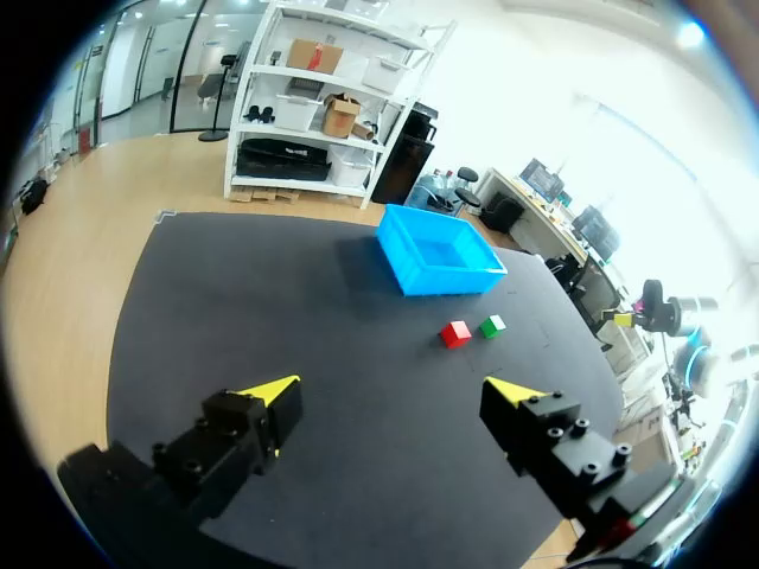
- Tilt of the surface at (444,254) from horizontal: 1°
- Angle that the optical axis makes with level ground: 42°
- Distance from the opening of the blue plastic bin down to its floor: 2.6 inches
